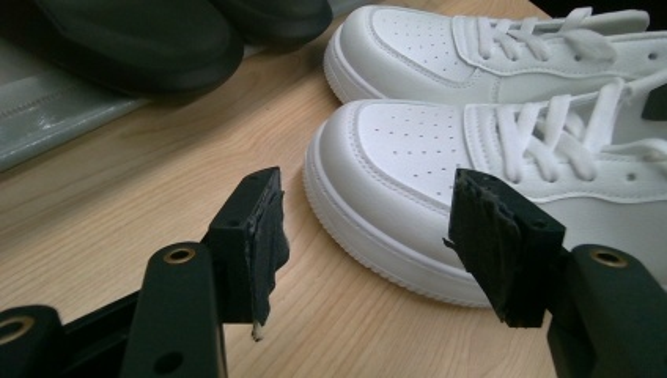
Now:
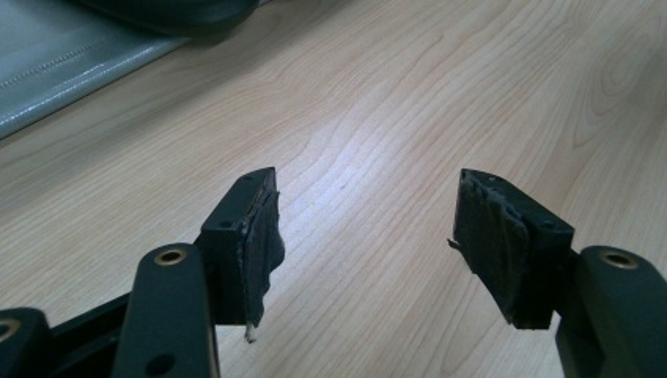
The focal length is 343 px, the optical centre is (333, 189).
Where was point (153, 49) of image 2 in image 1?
[117, 108]
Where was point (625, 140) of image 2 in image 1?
hidden
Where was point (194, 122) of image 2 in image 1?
[155, 196]
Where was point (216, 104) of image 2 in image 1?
[182, 176]
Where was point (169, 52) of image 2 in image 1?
[132, 111]
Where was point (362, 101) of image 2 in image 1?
hidden
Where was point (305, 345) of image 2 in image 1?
out of view
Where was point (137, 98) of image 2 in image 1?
[91, 165]
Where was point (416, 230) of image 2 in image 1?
[388, 328]
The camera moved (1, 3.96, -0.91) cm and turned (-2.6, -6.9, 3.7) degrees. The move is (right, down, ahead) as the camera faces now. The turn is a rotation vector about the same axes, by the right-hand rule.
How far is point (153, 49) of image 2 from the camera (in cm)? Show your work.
Match in image 1: (117, 108)
Lens distortion: small
Corrected for the turn = (117, 108) rotated by (2.6, 6.9, -3.7) degrees = (164, 109)
Disparity in y = 109 - 49 = 60 px
Pixels from centre = 109 - 189 = -80 px
Depth = (focal length · move down - pixels from centre · move ahead) / disparity = (343 · 3.96 - (-80) · (-0.91)) / 60 = (1358.28 - 72.8) / 60 = 1285.48 / 60 = 21.4 cm
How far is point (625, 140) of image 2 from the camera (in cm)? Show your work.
Match in image 1: hidden, so can't triangulate
Estimated depth ≈ 25.1 cm
